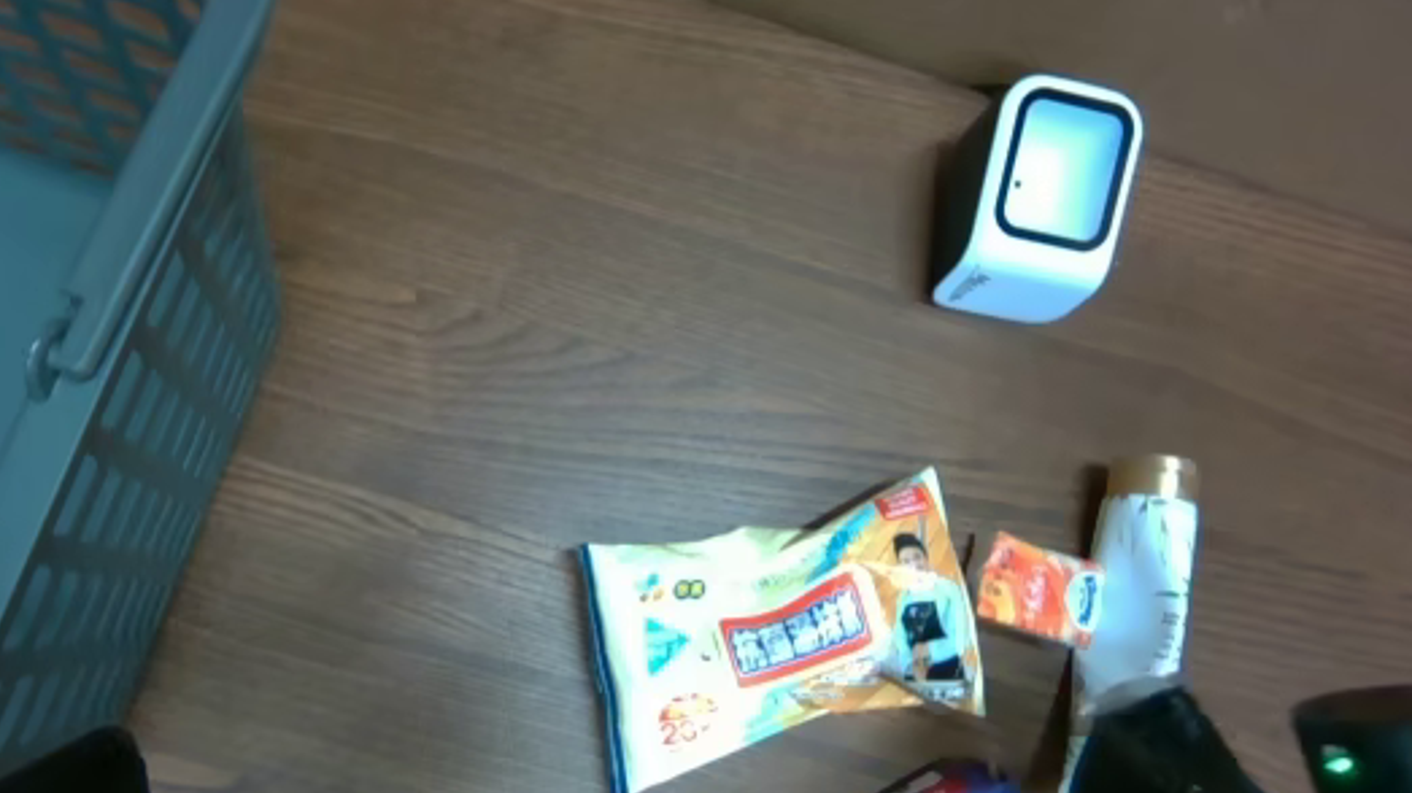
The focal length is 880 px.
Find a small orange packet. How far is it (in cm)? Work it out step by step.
Pixel: (1040, 586)
Endpoints: (981, 571), (1101, 611)
Span in pixels = √((1101 − 981)² + (611 − 571)²) = 126 px
True span ≈ 7.8 cm
Distance = focal length × true span ÷ span in pixels = 880 × 7.8 ÷ 126 = 54.5 cm
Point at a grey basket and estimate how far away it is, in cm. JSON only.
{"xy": [4, 279], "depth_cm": 46.2}
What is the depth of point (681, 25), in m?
0.575
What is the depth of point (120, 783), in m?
0.091
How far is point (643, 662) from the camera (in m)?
0.467
